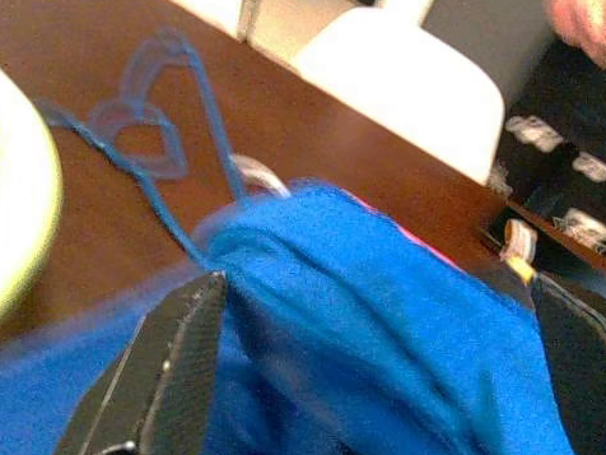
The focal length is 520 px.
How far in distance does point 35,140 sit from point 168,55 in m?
0.30

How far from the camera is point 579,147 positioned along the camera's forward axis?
0.77 metres

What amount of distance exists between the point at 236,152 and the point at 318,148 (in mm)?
91

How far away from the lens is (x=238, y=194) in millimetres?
418

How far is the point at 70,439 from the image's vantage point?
0.238 feet

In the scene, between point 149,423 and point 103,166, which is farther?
point 103,166

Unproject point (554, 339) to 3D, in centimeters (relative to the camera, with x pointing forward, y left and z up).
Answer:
(10.2, -5.1, -2.3)

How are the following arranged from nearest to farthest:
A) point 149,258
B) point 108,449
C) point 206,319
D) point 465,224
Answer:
point 108,449 < point 206,319 < point 149,258 < point 465,224

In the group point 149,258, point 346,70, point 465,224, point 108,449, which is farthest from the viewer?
point 346,70

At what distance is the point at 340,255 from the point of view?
122 millimetres

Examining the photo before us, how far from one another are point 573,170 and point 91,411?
837 millimetres

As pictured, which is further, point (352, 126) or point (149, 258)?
point (352, 126)

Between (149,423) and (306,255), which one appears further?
(306,255)

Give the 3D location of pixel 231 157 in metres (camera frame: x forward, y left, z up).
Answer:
(0.452, 0.061, 0.060)

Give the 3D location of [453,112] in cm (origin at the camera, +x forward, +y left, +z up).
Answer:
(69.9, -20.8, 15.8)

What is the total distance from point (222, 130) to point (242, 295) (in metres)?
0.38

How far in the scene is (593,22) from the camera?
2.099ft

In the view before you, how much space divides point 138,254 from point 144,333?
0.28 metres

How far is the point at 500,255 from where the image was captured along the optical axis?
0.47 meters

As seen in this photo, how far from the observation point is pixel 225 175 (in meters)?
0.43

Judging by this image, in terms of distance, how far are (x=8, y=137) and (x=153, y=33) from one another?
0.34 meters

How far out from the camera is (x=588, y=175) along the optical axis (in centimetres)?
76.4

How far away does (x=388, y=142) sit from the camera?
58.0cm
